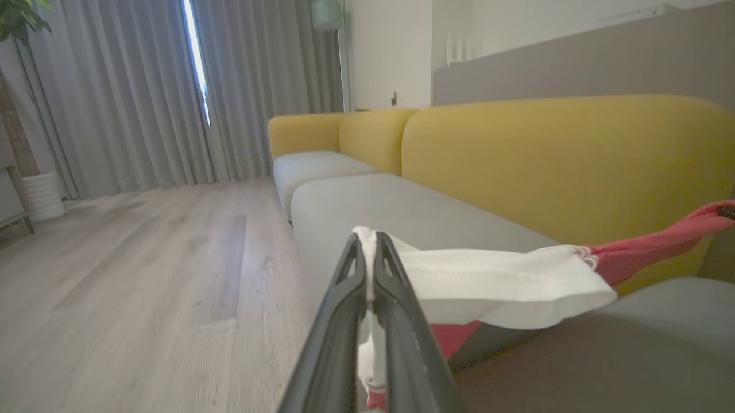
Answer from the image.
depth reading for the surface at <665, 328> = 1.2 feet
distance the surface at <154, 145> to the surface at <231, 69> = 3.6 feet
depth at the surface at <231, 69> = 9.3 feet
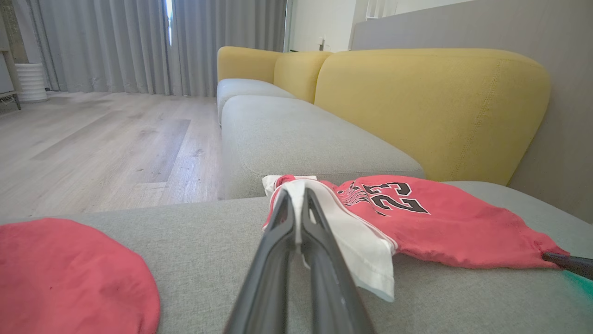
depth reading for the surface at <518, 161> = 2.3 feet
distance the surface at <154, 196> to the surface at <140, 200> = 0.2 feet
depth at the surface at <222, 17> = 9.4 feet
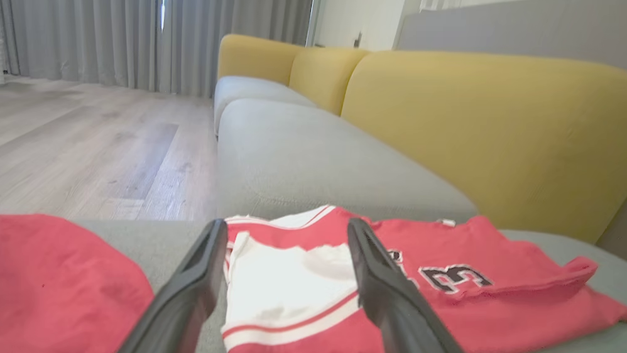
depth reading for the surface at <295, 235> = 1.1 feet
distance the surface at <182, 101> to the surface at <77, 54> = 3.8 feet
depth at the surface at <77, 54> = 9.4 feet
